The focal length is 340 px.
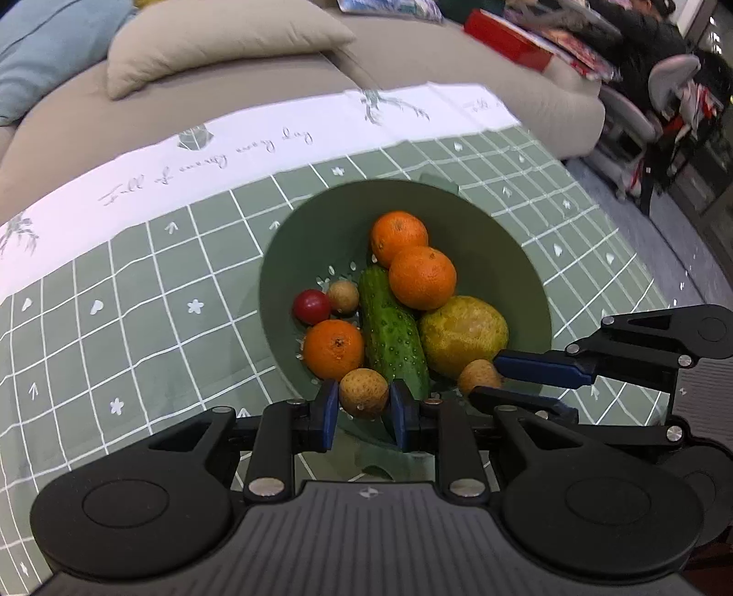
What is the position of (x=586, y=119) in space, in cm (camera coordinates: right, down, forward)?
(72.7, -62.2, 84.2)

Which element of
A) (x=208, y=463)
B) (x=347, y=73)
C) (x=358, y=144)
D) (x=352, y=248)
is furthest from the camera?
(x=347, y=73)

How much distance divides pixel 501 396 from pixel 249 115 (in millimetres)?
445

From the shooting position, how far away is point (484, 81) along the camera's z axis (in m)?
0.60

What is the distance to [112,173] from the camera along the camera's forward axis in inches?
12.23

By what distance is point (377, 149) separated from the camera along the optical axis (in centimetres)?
39.0

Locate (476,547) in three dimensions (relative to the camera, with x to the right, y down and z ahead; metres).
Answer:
(0.017, 0.038, 0.042)

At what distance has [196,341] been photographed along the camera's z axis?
9.51 inches

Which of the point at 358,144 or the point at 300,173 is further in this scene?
the point at 358,144

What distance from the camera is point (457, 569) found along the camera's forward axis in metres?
0.04

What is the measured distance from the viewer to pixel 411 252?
0.23m

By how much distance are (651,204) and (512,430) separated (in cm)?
207.2

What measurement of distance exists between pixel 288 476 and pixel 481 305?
19.6 centimetres

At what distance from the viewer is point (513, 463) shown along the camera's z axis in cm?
7.2

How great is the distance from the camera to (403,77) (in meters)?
0.53

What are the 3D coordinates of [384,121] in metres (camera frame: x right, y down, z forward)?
(0.022, -0.258, 0.428)

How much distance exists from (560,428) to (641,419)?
336 mm

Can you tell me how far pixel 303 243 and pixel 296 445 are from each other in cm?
16.2

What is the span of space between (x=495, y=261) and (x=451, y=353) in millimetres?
88

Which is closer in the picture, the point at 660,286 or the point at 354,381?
the point at 354,381

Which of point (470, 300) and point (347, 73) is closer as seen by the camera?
point (470, 300)

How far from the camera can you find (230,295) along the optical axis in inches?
10.46

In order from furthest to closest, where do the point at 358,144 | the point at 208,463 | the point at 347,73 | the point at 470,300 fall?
the point at 347,73 → the point at 358,144 → the point at 470,300 → the point at 208,463
